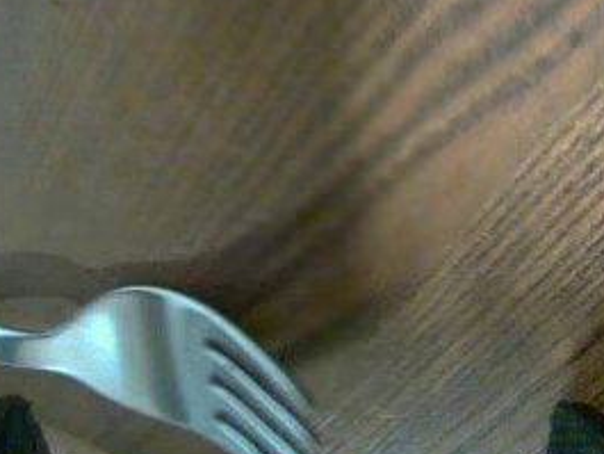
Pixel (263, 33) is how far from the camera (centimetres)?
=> 11.1 cm
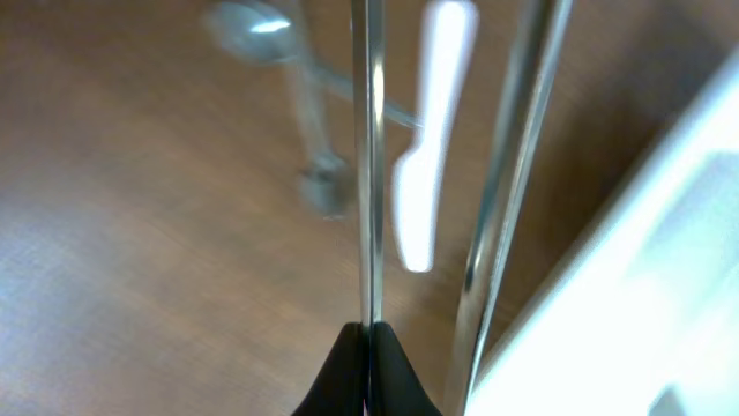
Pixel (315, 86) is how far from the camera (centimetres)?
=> 22.6 cm
